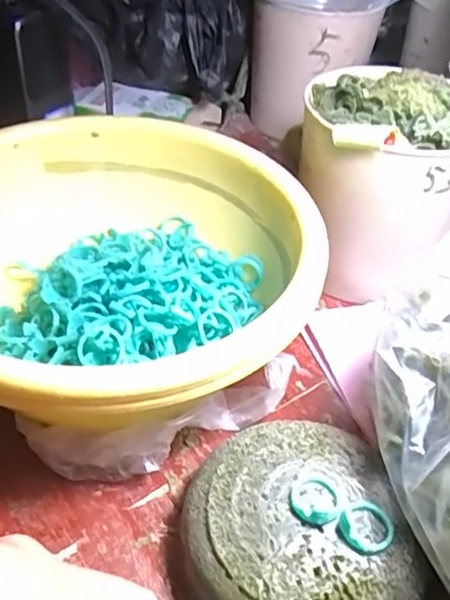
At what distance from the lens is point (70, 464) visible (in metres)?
0.281

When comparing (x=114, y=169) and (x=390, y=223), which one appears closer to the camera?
(x=390, y=223)

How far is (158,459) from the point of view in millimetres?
275

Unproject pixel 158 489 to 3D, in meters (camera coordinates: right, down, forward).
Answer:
(-0.033, 0.096, 0.285)

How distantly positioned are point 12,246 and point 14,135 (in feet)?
0.346

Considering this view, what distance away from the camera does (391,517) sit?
0.811ft

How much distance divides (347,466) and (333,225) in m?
0.163

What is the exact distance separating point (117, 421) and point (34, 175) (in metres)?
0.206

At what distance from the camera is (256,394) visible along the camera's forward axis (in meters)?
0.303

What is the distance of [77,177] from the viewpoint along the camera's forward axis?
404 millimetres

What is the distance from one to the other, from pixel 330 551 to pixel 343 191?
205 mm

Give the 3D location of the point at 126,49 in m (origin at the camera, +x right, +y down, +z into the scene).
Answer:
(-0.094, -0.240, 0.551)

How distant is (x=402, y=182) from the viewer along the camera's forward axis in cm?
32.2

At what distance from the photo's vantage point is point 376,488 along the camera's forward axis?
0.256 metres

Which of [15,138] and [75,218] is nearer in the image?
[15,138]

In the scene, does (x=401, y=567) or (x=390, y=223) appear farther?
(x=390, y=223)

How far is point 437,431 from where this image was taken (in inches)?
8.83

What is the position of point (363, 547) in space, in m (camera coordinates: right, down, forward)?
(0.056, 0.101, 0.232)

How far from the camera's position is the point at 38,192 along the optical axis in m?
0.410

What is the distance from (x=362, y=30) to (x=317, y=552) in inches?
16.67

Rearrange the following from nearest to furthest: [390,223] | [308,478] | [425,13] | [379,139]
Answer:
[308,478] → [379,139] → [390,223] → [425,13]

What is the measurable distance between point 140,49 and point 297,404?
0.379 meters

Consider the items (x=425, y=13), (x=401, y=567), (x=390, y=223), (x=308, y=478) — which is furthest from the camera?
(x=425, y=13)
